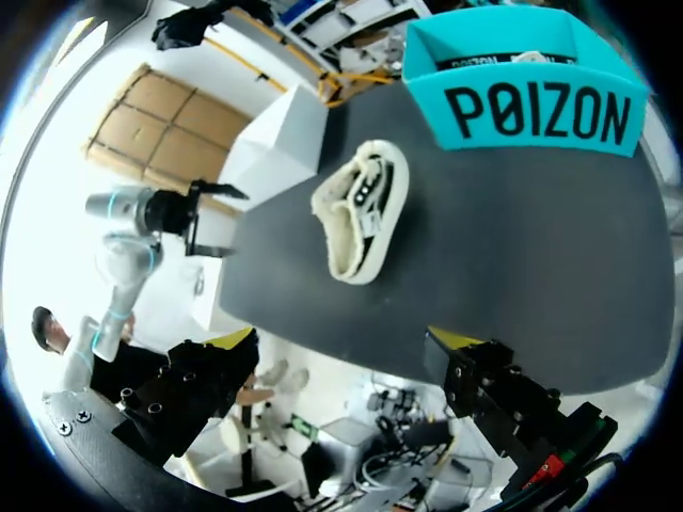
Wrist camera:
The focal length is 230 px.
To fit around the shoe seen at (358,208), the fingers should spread 14.6 centimetres.
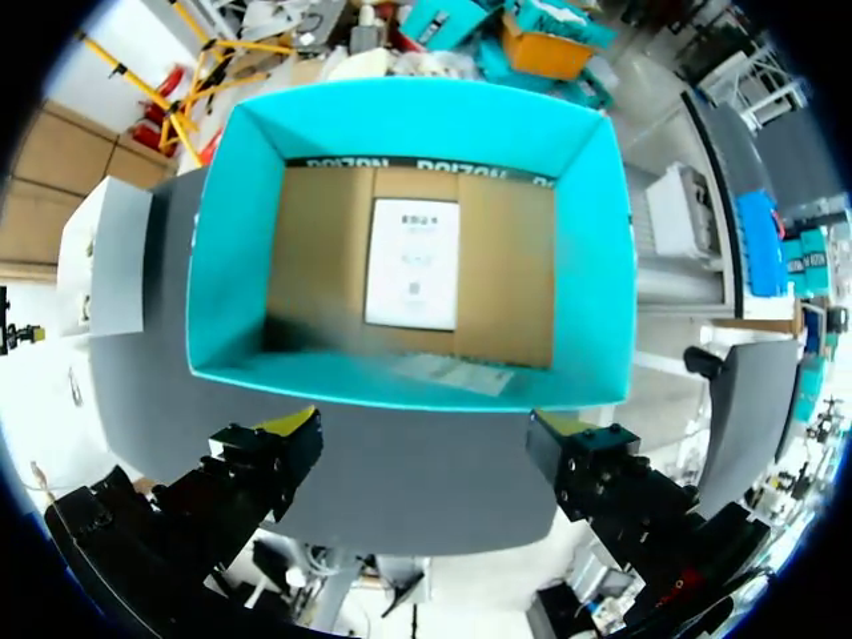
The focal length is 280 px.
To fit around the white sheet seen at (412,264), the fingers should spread 11.1 centimetres.
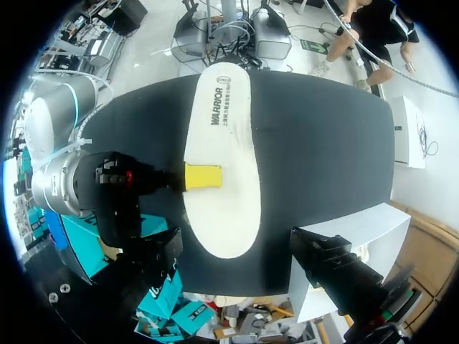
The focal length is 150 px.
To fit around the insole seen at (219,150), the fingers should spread 7.8 centimetres.
